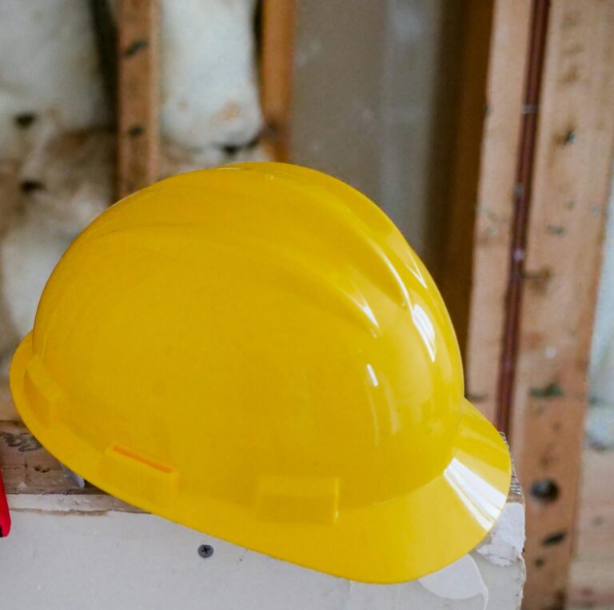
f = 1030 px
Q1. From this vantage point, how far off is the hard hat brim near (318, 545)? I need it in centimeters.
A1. About 53.9 cm.

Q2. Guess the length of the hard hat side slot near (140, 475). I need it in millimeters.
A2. Roughly 43 mm.

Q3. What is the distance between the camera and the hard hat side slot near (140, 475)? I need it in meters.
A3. 0.548 m or so.

